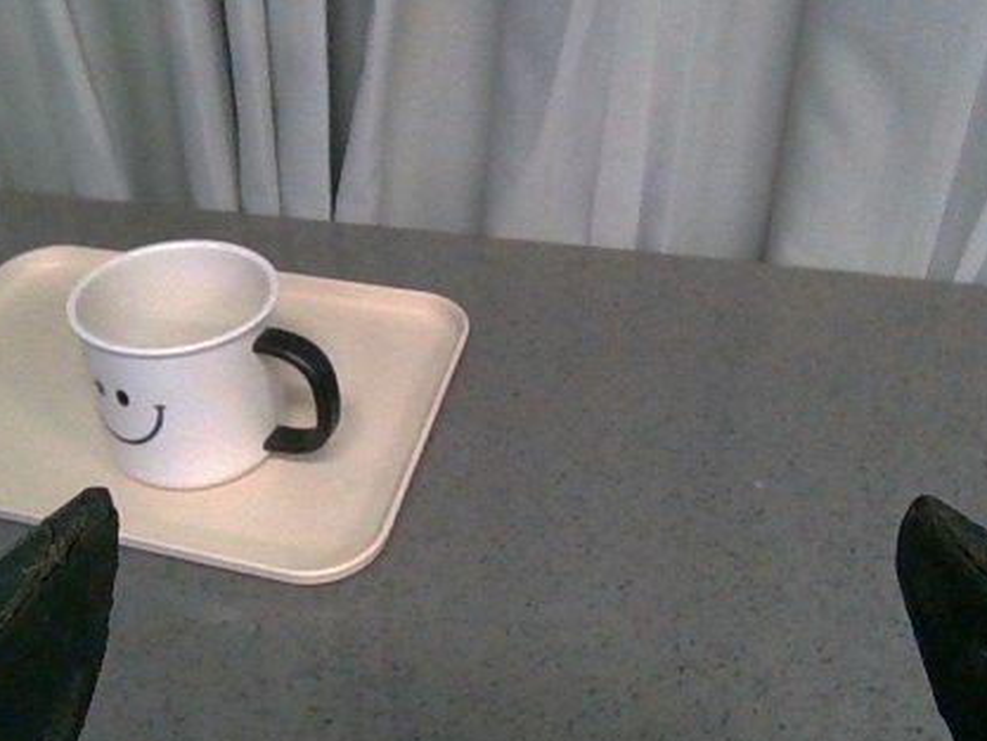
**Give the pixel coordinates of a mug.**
(x=176, y=361)

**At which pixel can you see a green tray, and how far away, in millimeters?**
I can't spot any green tray.

